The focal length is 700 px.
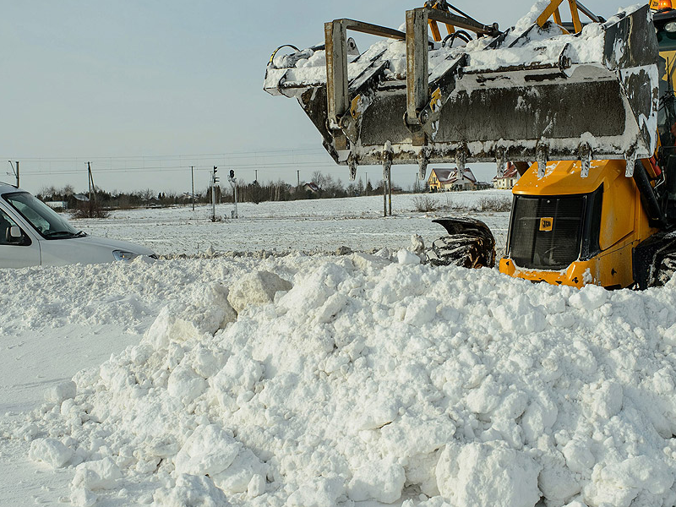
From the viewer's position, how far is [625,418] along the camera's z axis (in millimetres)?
3577

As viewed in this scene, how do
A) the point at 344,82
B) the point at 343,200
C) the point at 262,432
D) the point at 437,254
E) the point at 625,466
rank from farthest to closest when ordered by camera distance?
1. the point at 343,200
2. the point at 437,254
3. the point at 344,82
4. the point at 262,432
5. the point at 625,466

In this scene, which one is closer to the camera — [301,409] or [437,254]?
[301,409]

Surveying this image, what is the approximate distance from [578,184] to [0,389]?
197 inches

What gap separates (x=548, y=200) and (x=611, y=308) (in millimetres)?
2159

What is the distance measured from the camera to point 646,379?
378cm

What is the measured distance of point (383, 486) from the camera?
11.1ft

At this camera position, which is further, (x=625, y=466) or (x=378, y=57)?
(x=378, y=57)

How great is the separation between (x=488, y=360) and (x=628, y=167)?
2628 millimetres

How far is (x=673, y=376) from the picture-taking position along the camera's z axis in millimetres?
3802

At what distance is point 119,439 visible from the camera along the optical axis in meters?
4.13

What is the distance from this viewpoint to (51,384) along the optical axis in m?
5.50

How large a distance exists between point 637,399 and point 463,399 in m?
0.96

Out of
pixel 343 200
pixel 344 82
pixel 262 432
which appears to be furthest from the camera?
pixel 343 200

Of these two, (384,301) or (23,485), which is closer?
(23,485)

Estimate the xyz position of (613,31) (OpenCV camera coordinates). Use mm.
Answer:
(2069, -1669, 5158)

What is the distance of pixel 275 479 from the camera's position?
11.9ft

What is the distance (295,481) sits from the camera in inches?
139

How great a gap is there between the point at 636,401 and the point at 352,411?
5.04 ft

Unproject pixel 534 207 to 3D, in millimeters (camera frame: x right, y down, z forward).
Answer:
(1787, -419, 6264)

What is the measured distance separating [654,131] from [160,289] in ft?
18.1

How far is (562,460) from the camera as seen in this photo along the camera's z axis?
133 inches

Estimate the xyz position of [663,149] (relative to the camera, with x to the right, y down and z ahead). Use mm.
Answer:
(3228, -1035, 6772)
